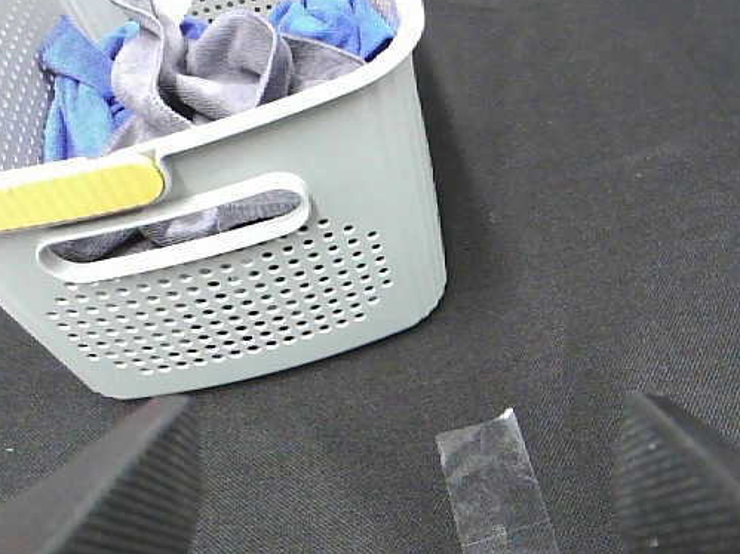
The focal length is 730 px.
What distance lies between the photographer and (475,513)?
1.196ft

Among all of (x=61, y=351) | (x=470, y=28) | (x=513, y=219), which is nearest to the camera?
(x=61, y=351)

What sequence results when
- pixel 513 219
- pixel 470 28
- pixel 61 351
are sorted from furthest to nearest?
pixel 470 28
pixel 513 219
pixel 61 351

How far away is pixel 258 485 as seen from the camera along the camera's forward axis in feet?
1.31

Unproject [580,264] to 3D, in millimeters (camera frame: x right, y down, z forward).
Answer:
(129, -8, 443)

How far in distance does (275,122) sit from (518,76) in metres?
0.33

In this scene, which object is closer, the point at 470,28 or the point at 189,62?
the point at 189,62

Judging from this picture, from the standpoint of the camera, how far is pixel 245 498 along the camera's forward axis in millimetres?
396

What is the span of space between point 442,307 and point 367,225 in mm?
109

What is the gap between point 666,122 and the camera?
1.644 ft

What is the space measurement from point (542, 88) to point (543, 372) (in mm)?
249

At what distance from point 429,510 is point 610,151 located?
10.80 inches

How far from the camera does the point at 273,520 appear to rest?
1.264 ft

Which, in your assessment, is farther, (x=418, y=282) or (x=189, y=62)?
(x=189, y=62)

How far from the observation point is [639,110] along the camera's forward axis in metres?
0.51

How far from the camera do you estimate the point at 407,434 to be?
39.8 centimetres

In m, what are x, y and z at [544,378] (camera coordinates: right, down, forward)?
(0.096, 0.056, 0.401)

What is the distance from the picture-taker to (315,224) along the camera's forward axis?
1.122 ft

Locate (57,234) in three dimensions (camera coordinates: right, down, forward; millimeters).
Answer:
(-133, -18, 322)

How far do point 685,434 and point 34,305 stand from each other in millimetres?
332

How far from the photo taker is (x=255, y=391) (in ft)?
1.43

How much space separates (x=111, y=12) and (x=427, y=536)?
484mm

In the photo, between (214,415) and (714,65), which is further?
(714,65)
